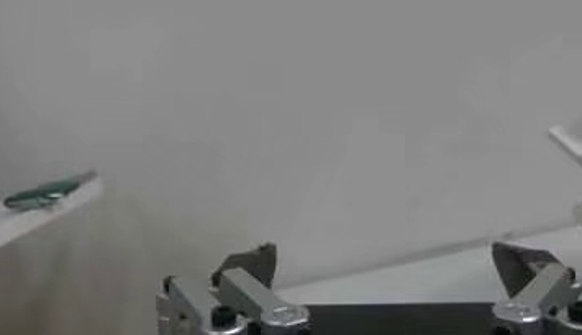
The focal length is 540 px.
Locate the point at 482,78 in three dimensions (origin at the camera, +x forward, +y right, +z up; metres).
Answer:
(0.612, 0.228, 0.106)

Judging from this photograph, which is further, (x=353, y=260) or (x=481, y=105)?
(x=353, y=260)

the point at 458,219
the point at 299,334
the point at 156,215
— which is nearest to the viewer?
the point at 299,334

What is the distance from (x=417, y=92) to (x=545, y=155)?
0.17m

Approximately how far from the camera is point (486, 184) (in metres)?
0.64

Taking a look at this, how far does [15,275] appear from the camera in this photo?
0.81 metres

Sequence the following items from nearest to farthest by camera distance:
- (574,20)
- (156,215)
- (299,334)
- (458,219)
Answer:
(299,334) < (574,20) < (458,219) < (156,215)

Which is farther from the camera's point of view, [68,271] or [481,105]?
[68,271]

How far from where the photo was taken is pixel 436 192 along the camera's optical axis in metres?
0.66

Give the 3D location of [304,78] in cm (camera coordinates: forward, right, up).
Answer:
(66.0, 1.7, 11.0)

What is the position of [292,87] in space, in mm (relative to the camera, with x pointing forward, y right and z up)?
(666, 3, 99)

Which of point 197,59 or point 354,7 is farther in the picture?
point 197,59

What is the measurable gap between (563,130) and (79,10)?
607 mm

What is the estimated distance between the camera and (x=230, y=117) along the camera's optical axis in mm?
693

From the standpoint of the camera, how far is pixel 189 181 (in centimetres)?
72.5

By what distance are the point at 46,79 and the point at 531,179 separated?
2.072ft

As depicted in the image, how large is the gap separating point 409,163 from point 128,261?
1.321ft

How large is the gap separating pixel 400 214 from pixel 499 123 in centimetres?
16.5

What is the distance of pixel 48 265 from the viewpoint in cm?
80.0

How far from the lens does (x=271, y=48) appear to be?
2.166 ft

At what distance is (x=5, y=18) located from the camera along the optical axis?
728 mm

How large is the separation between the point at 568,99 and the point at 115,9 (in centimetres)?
56.6

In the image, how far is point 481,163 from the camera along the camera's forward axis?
637 millimetres
